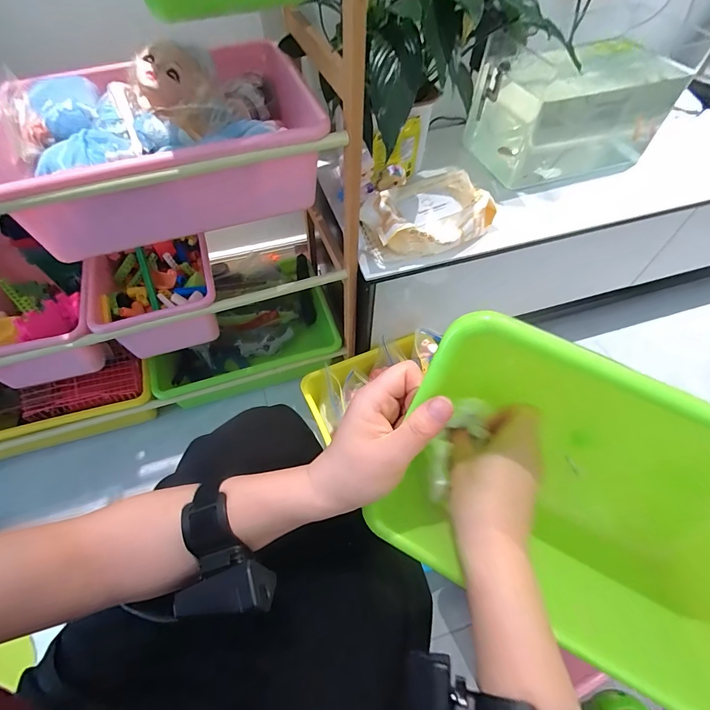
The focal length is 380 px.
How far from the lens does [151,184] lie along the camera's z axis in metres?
0.41

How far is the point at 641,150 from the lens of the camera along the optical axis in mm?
795

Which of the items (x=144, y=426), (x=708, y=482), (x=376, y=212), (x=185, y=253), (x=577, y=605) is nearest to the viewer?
(x=577, y=605)

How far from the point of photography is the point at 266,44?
1.810 ft

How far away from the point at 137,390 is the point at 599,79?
1.04m

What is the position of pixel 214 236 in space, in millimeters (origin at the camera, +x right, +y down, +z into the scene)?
(-341, -283, 910)

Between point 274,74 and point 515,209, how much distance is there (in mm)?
466

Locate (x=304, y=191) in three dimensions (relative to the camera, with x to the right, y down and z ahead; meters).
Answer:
(-0.067, -0.209, 0.495)

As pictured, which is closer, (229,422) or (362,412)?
(362,412)

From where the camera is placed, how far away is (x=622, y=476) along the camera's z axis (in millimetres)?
350

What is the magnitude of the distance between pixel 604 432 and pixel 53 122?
0.69m

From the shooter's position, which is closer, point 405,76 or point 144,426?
point 405,76

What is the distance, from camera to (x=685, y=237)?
849 mm

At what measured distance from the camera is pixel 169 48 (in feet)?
1.62

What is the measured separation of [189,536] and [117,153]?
385mm

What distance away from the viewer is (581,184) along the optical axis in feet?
2.58

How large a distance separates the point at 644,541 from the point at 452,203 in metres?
0.52

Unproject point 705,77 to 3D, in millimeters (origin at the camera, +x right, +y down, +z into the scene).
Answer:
(752, -597, 890)

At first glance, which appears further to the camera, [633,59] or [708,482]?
[633,59]

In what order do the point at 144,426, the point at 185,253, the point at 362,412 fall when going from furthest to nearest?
1. the point at 144,426
2. the point at 185,253
3. the point at 362,412

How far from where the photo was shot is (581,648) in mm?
272

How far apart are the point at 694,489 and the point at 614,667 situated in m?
0.16

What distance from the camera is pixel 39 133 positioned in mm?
447
